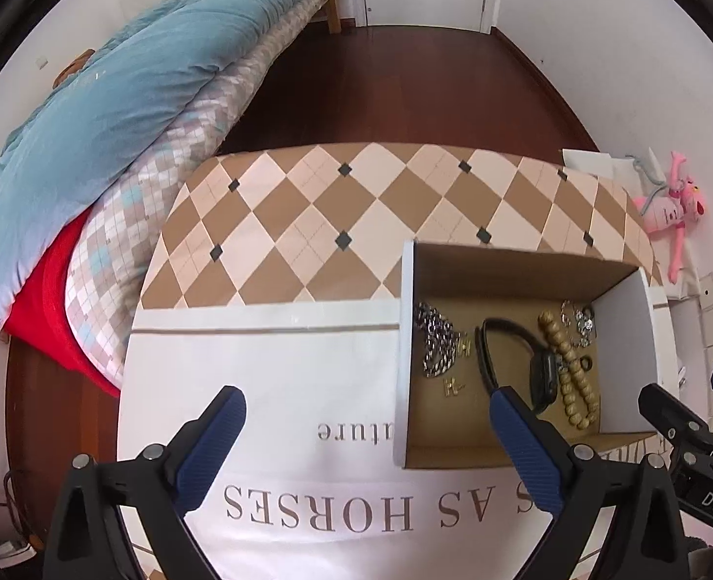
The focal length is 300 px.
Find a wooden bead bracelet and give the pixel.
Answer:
(571, 365)

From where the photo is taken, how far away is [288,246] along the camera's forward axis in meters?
0.253

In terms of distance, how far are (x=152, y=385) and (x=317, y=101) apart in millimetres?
1206

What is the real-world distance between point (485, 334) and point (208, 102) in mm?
517

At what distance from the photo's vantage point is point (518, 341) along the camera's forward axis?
20.1 centimetres

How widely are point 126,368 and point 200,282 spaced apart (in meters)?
0.120

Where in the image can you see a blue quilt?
[110, 111]

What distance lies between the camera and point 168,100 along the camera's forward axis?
0.299 metres

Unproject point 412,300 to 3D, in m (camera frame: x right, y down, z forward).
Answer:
(0.028, 0.005, 0.150)

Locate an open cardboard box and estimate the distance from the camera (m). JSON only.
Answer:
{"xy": [406, 360], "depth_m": 0.137}

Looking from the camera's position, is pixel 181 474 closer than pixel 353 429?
Yes

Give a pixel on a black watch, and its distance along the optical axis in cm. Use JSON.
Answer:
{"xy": [542, 375], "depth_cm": 16.5}

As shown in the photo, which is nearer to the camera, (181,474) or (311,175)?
(181,474)

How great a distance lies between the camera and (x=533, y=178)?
26.2cm

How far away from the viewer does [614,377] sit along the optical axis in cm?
16.1

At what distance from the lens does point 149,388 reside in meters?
0.213

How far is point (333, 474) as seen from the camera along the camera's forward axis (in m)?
0.180

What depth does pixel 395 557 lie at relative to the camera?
5.86 inches

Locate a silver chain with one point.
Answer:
[437, 343]

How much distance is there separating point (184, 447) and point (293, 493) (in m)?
0.147

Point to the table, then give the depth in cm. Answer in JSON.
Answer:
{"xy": [315, 224], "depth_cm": 25.9}

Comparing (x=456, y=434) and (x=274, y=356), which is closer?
(x=456, y=434)

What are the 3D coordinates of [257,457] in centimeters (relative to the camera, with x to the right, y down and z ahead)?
(-7.4, 12.2, 18.8)
